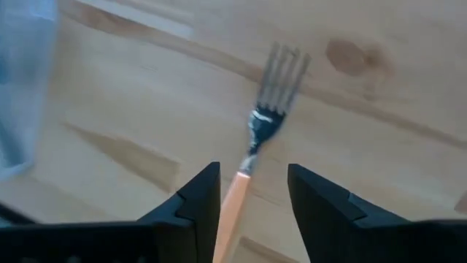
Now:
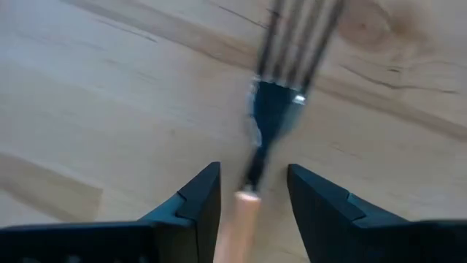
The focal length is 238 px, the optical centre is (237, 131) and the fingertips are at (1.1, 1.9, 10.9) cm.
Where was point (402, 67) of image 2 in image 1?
[374, 86]
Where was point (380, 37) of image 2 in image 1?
[358, 67]
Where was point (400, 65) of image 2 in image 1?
[372, 84]
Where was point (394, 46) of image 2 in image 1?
[368, 72]
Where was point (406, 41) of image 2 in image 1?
[375, 69]
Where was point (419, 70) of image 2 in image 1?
[386, 88]
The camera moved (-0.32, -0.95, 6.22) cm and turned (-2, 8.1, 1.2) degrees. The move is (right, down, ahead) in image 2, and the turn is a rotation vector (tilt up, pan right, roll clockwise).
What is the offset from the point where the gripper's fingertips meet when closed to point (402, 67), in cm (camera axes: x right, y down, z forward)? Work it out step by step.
Same point in image 1: (374, 86)
Lens distortion: small
Corrected for the turn = (374, 86) rotated by (2, -8.1, -1.2) degrees = (332, 78)
Shift in x = 332 - 402 = -70 px
Pixels from centre = 332 - 237 = 95 px
Depth = (focal length × move right - pixels from centre × move ahead) / shift = (238 × (-0.32) - 95 × 6.22) / (-70) = (-76.16 - 590.9) / (-70) = -667.06 / (-70) = 9.5 cm
Right of the camera = (x - centre x) × depth / focal length = (402 - 237) × 9.5 / 238 = 6.6 cm
Down from the camera = (y - centre y) × depth / focal length = (67 - 131) × 9.5 / 238 = -2.6 cm
Offset = (right, down, depth) - fingertips = (6.6, -2.6, 9.5) - (1.1, 1.9, 10.9) = (5.5, -4.5, -1.4) cm
Would closing now pinch that exact spot? no
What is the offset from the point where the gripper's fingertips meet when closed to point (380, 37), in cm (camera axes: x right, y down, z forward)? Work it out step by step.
Same point in image 1: (358, 67)
Lens distortion: small
Corrected for the turn = (358, 67) rotated by (2, -8.1, -1.2) degrees = (318, 60)
Shift in x = 318 - 380 = -62 px
Pixels from centre = 318 - 237 = 81 px
Depth = (focal length × move right - pixels from centre × move ahead) / shift = (238 × (-0.32) - 81 × 6.22) / (-62) = (-76.16 - 503.82) / (-62) = -579.98 / (-62) = 9.4 cm
Right of the camera = (x - centre x) × depth / focal length = (380 - 237) × 9.4 / 238 = 5.6 cm
Down from the camera = (y - centre y) × depth / focal length = (37 - 131) × 9.4 / 238 = -3.7 cm
Offset = (right, down, depth) - fingertips = (5.6, -3.7, 9.4) - (1.1, 1.9, 10.9) = (4.5, -5.6, -1.5) cm
Would closing now pinch that exact spot? no
